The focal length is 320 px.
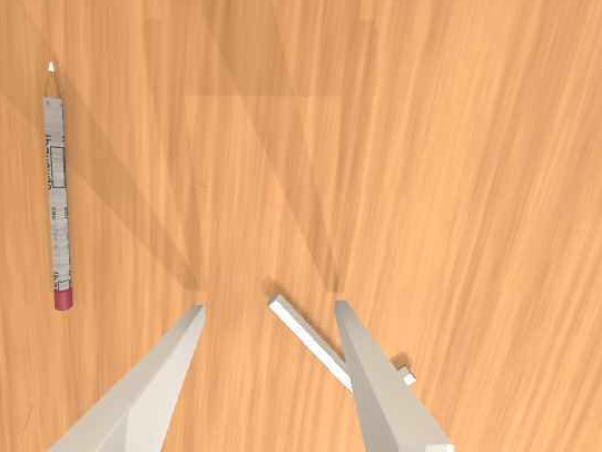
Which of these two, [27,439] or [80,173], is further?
[27,439]

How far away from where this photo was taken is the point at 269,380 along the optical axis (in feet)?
0.569

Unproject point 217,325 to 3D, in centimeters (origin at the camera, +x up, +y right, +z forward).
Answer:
(-5.2, -4.4, 16.4)

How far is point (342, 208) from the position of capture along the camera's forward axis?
150 millimetres

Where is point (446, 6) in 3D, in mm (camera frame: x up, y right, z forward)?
(90, 60, 130)

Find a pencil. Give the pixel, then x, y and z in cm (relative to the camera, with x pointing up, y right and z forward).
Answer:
(57,192), at (1.5, -11.0, 13.9)

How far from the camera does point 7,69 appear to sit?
0.432ft

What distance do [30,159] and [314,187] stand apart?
13.2 centimetres

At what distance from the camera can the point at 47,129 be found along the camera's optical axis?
0.132 meters

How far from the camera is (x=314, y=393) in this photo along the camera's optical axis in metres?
0.176

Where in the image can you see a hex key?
(318, 342)

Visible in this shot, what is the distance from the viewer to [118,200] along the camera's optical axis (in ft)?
0.483

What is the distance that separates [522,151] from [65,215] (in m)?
0.212

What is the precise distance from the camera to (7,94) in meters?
0.134

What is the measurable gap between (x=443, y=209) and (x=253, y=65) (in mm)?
108

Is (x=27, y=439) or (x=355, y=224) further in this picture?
(x=27, y=439)

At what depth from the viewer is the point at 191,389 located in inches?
6.85

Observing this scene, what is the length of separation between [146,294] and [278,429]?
10.7cm
